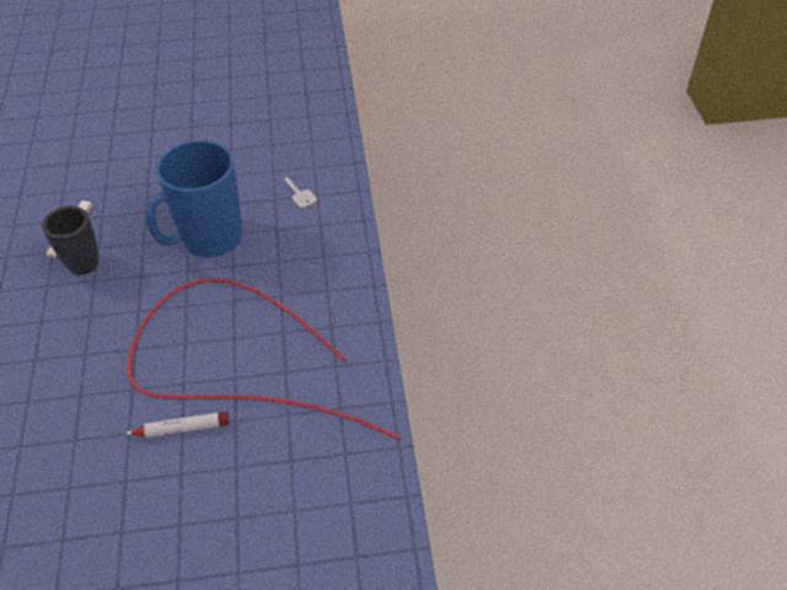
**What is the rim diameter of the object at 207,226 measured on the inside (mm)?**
71

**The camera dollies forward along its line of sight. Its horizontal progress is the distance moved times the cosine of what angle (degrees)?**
50

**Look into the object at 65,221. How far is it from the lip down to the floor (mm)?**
56

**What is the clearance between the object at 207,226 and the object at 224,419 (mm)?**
201

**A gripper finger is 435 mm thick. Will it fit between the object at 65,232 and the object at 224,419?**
no

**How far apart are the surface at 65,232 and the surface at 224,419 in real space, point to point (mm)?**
286

